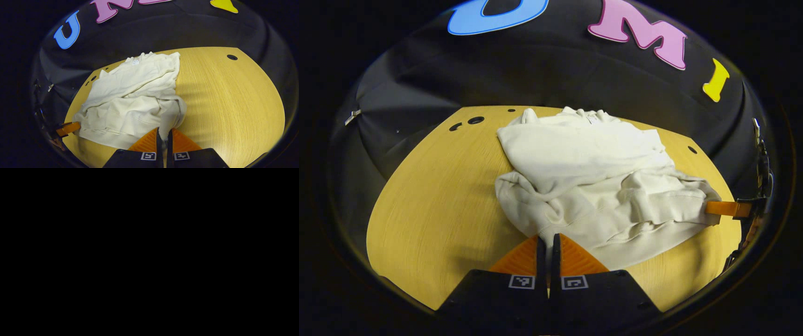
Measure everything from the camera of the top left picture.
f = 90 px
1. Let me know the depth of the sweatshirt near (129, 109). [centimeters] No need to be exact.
About 23 cm
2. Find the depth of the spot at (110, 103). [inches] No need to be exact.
About 10 in
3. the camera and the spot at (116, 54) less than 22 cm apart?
Nope
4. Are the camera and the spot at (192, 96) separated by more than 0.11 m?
Yep
